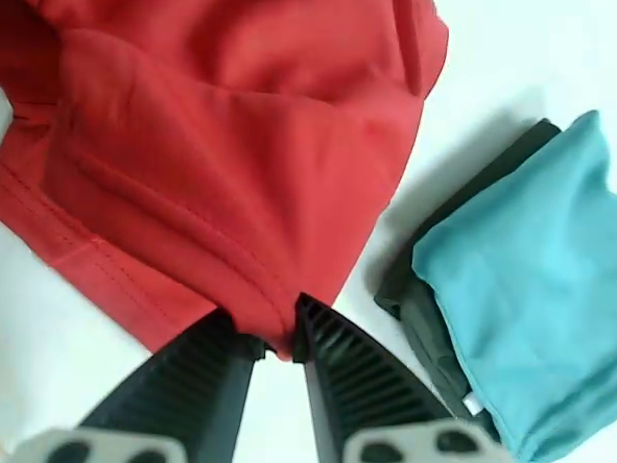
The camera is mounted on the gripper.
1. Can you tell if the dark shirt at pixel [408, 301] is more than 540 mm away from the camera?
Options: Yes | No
No
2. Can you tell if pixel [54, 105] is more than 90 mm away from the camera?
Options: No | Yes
Yes
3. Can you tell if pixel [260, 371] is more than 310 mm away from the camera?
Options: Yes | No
No
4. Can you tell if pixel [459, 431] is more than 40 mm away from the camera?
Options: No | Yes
Yes
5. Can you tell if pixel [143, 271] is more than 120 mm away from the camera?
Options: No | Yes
Yes
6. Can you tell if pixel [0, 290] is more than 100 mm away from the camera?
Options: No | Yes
Yes
